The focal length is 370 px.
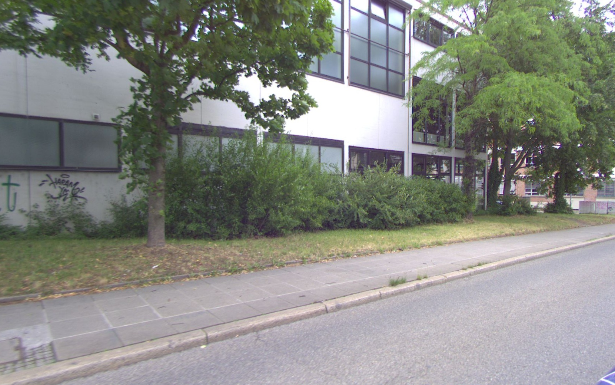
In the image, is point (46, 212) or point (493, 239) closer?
point (46, 212)

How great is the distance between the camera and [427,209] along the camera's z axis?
574 inches

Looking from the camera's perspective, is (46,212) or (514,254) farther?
(46,212)

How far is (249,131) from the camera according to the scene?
9900 mm

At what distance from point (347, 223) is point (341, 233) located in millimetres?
2451

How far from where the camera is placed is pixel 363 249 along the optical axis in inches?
337

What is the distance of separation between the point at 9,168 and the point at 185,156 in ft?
13.5

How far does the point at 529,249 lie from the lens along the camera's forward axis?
9942mm

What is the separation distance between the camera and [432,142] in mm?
21063

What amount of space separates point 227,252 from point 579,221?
21030mm

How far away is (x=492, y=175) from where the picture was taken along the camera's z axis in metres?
30.3

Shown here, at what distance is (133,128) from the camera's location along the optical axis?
6166 mm

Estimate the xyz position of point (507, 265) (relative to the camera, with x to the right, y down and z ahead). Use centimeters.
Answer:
(455, 159, 826)

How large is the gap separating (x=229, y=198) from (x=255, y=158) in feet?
4.39

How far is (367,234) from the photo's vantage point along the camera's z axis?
10660 millimetres

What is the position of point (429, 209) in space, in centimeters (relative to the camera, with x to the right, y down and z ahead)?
(499, 68, 1491)

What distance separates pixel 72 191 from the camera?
33.0 feet

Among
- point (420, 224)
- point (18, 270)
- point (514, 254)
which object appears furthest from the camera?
point (420, 224)

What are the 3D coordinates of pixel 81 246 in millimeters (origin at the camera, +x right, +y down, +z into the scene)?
(-4359, 995, 7214)

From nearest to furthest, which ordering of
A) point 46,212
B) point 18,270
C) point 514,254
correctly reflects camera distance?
point 18,270, point 514,254, point 46,212

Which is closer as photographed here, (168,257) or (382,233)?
(168,257)

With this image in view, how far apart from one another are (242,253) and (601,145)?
20.1 meters

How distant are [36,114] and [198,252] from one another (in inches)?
249
